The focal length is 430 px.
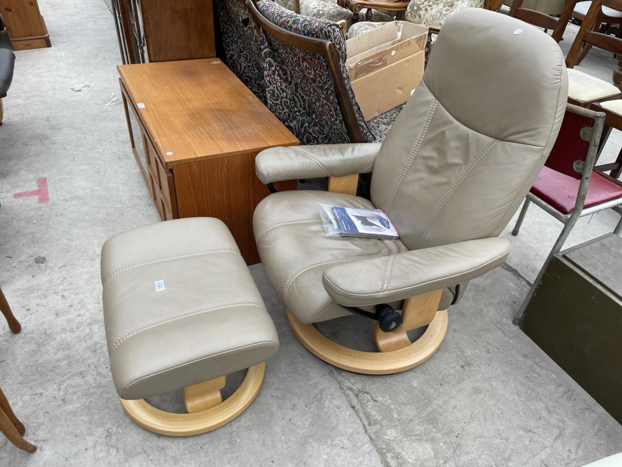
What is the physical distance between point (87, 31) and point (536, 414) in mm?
5378

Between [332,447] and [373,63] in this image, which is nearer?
[332,447]

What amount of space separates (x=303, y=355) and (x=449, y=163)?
0.86 meters

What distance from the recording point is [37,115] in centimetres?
308

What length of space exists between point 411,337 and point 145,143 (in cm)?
149

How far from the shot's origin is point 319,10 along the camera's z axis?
3760mm

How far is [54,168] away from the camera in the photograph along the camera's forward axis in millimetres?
2568

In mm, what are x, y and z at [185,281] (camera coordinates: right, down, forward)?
(-367, 142, 1273)

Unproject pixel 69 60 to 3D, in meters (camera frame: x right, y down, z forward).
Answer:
(-2.22, -1.58, 3.99)

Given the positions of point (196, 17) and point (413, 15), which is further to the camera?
point (413, 15)

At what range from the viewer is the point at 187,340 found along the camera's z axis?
111 cm

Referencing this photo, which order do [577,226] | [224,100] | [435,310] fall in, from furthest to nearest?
[577,226]
[224,100]
[435,310]

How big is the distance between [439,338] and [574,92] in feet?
5.06

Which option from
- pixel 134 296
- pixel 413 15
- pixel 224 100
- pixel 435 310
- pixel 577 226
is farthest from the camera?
pixel 413 15

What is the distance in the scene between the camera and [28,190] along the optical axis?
93.4 inches

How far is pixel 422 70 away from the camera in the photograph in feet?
7.48

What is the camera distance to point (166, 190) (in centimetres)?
175

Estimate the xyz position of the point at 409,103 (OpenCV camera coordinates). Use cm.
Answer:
(36, -47, 158)

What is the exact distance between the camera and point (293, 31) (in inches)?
64.1

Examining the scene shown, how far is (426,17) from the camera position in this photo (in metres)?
3.54

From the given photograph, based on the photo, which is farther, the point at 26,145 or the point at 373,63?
the point at 26,145

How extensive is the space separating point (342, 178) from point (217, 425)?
995mm

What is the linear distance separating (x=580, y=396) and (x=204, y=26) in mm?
2442
